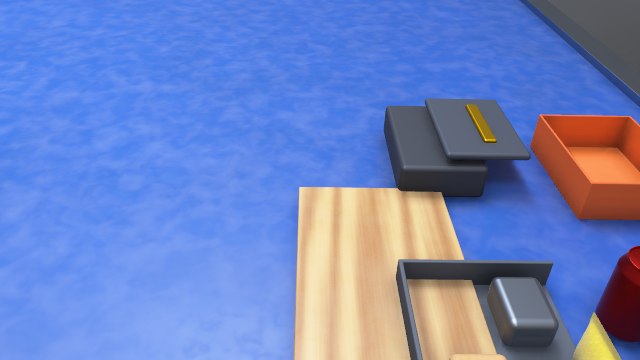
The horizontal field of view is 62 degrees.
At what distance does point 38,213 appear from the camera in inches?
31.59

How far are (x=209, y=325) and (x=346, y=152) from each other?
0.44 m

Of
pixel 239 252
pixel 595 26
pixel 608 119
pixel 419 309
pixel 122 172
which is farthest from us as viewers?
pixel 595 26

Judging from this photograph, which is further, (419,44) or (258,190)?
(419,44)

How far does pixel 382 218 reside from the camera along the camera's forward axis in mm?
792

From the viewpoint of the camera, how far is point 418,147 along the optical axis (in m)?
0.88

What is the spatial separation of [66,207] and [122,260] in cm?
16.7

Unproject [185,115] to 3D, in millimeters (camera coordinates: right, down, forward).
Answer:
(-273, -131, 1073)

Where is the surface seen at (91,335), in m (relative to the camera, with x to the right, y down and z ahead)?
(-0.268, 0.182, 0.619)

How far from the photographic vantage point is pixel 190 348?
0.61 m

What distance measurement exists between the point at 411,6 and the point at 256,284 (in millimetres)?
1316

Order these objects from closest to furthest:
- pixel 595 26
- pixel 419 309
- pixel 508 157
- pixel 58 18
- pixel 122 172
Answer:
pixel 419 309
pixel 508 157
pixel 122 172
pixel 58 18
pixel 595 26

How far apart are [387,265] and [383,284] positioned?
36mm

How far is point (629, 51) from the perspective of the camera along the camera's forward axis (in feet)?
9.56

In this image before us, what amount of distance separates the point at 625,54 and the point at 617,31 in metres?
0.16

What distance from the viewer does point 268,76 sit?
4.078ft

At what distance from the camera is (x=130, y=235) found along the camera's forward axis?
0.77 meters

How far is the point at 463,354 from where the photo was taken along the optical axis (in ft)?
1.77

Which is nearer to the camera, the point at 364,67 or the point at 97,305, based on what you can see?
the point at 97,305

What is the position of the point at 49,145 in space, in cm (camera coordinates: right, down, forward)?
(-49.3, -6.3, 96.4)

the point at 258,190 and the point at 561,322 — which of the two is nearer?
the point at 561,322

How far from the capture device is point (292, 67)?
1291 mm

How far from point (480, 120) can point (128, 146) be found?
2.068 feet
